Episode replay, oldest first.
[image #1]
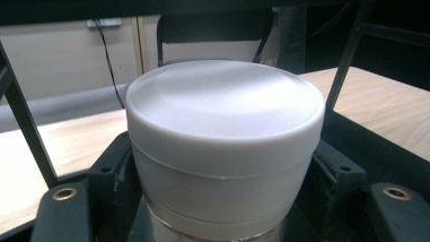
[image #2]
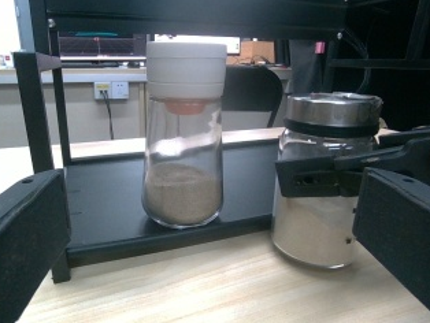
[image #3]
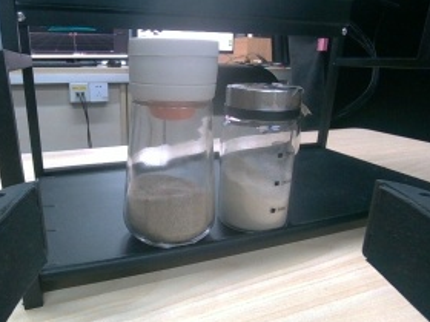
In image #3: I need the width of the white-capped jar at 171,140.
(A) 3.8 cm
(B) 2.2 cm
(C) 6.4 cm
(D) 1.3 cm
(C) 6.4 cm
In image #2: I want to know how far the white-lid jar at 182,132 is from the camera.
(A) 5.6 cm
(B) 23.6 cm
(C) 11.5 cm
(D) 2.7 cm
(B) 23.6 cm
